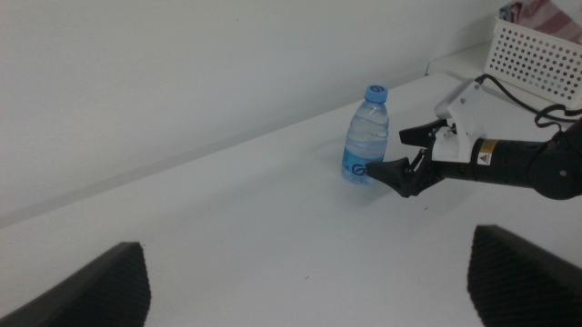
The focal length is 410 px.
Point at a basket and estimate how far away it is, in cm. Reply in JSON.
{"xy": [534, 60], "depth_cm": 91.0}
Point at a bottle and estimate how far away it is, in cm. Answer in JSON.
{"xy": [366, 139], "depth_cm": 61.5}
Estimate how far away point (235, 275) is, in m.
0.509
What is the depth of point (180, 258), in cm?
52.6
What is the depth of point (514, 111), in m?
0.873
